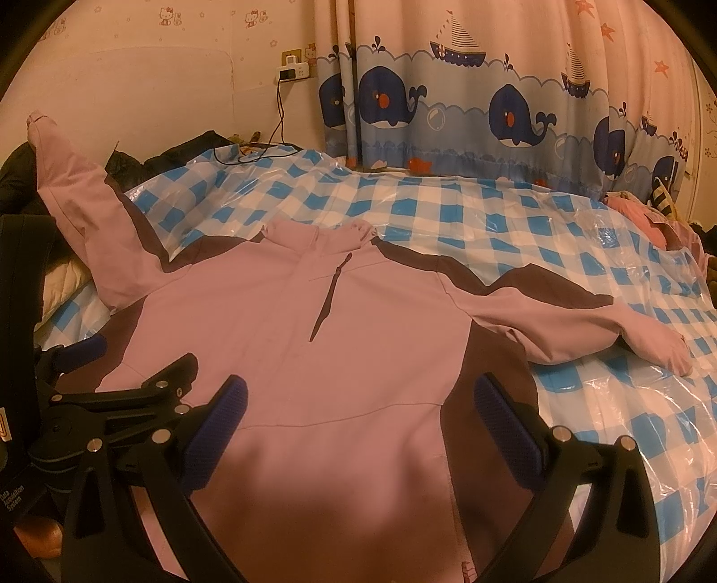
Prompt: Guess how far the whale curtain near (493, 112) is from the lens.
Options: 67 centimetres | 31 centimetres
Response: 67 centimetres

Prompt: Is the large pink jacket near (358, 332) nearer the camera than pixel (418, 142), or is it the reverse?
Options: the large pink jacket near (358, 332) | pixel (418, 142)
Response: the large pink jacket near (358, 332)

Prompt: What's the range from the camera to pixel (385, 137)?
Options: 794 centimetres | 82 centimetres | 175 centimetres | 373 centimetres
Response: 82 centimetres

